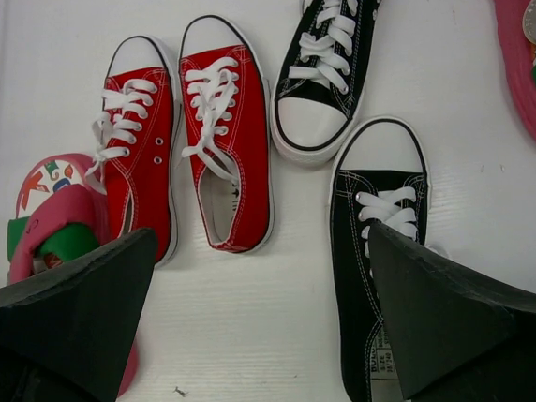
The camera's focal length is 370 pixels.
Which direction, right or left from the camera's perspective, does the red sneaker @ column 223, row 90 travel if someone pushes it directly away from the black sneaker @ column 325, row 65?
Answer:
Left
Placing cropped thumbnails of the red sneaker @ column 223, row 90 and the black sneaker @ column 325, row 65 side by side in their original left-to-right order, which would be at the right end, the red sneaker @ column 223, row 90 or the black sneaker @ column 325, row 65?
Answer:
The black sneaker
